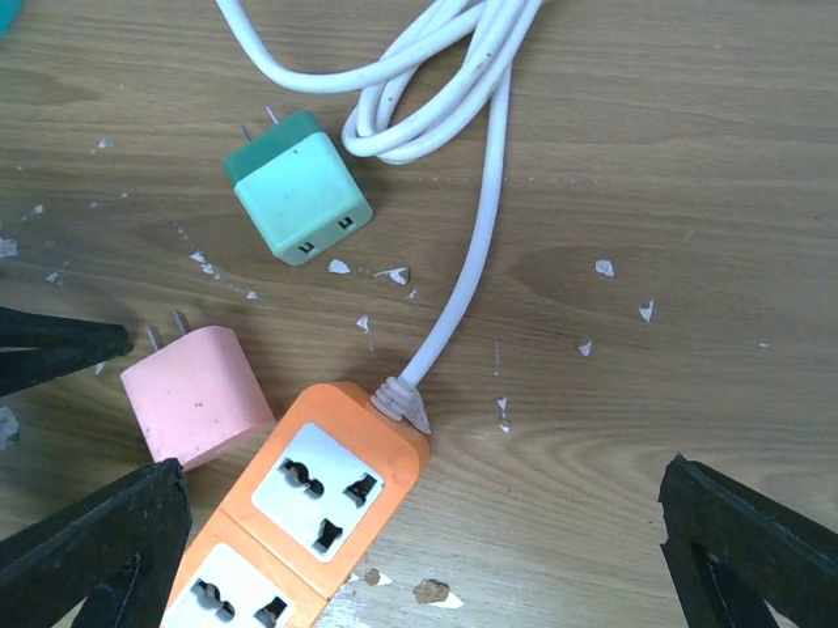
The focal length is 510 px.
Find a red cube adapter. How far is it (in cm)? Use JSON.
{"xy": [197, 398], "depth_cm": 18.2}
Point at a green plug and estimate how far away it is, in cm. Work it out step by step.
Pixel: (295, 186)
Edges: (263, 134), (331, 245)
Apparent size = sqrt((331 - 263)**2 + (245 - 134)**2) = 130 px
Physical size ~ 4.8 cm
Distance from the camera = focal length * physical size / apparent size = 510 * 4.8 / 130 = 18.8 cm
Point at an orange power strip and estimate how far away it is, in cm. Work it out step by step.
Pixel: (290, 533)
Edges: (234, 487), (350, 571)
Apparent size = sqrt((350 - 234)**2 + (571 - 487)**2) = 143 px
Physical size ~ 4.8 cm
Distance from the camera = focal length * physical size / apparent size = 510 * 4.8 / 143 = 17.1 cm
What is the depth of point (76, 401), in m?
0.22
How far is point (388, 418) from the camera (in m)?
0.18
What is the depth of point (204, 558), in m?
0.17
